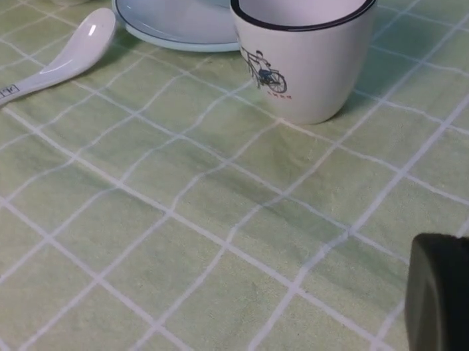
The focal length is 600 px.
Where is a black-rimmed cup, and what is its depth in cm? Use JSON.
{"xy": [303, 3], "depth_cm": 35.0}
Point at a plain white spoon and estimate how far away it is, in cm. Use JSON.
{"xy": [88, 44], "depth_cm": 41.8}
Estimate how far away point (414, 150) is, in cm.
32.4
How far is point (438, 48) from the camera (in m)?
0.39
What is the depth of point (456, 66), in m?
0.38
